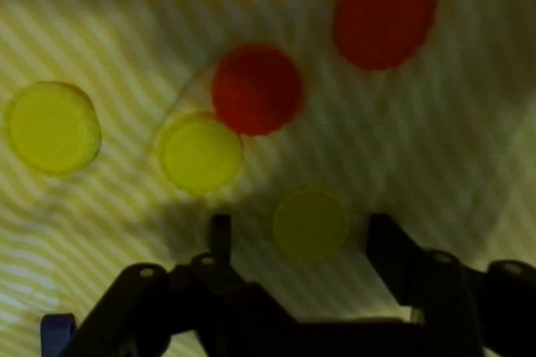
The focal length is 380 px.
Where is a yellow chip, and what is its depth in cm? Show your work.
Pixel: (54, 133)
Opposite edges: (39, 82), (66, 174)
Apparent size = √((66 − 39)² + (174 − 82)²) = 96 px
Real size ≈ 3.2 cm
Distance from the camera = focal length × real size ÷ apparent size = 380 × 3.2 ÷ 96 = 12.7 cm
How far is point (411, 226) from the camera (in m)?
0.16
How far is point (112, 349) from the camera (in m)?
0.09
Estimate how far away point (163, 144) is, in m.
0.14
